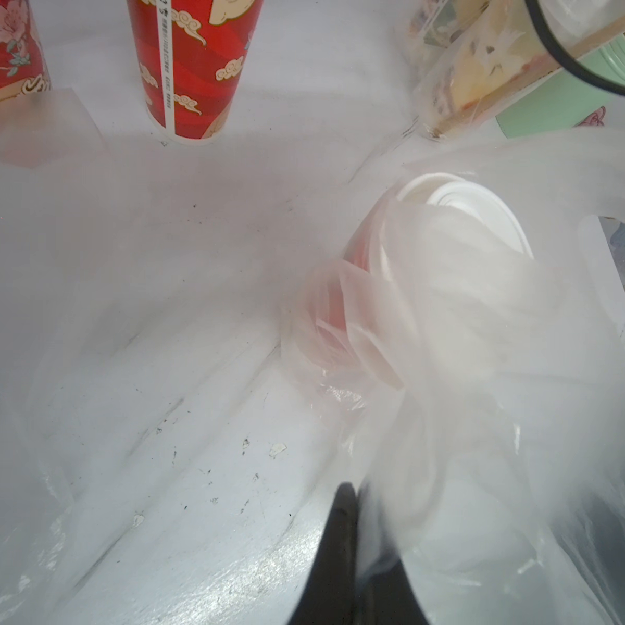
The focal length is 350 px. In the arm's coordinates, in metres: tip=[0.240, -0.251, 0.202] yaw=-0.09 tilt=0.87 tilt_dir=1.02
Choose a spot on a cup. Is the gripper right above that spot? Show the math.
Cup: pixel (191, 35)
Where the gripper would land: (237, 446)
Offset right in the picture ≈ -0.062 m
Offset up in the picture ≈ 0.209 m
Picture right, in the arm's axes = (cos(yaw), sin(yaw)) = (cos(-0.09), sin(-0.09)) = (0.996, -0.090)
Picture up, in the arm's axes = (-sin(yaw), cos(yaw)) = (0.090, 0.996)
Move = offset right × picture right + offset up × picture up = -0.062 × (0.996, -0.090) + 0.209 × (0.090, 0.996) = (-0.043, 0.214) m
New position = tip + move = (0.240, -0.251) + (-0.043, 0.214) = (0.197, -0.037) m
Length of the move = √((-0.043)² + 0.214²) = 0.218 m
Lined up (within 0.02 m)? 0.218 ≥ 0.02, so no
